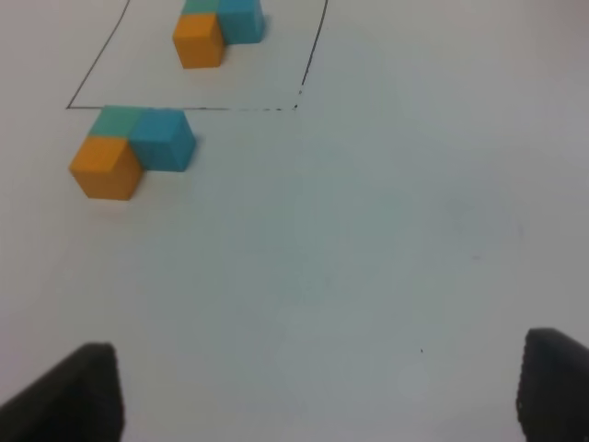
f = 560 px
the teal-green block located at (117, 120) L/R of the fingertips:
left
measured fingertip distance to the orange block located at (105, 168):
35.7 centimeters
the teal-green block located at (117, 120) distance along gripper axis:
36.9 centimeters
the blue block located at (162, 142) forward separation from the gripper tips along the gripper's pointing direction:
34.1 centimeters
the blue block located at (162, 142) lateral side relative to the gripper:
left
